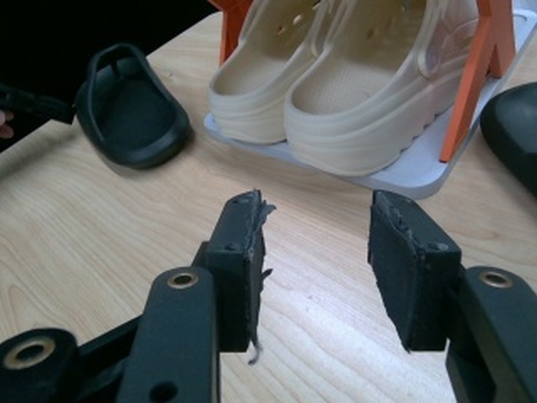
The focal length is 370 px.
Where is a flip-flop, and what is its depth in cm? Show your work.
Location: (133, 121)
Edges: (88, 139), (161, 85)
Size in the image = √((161 − 88)² + (139 − 85)²) = 91 px
Real size ≈ 9.7 cm
Depth = focal length × real size / size in the image = 370 × 9.7 / 91 = 39.4 cm
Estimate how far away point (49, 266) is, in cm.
30.4
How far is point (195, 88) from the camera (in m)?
0.454
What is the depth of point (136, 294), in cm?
25.9
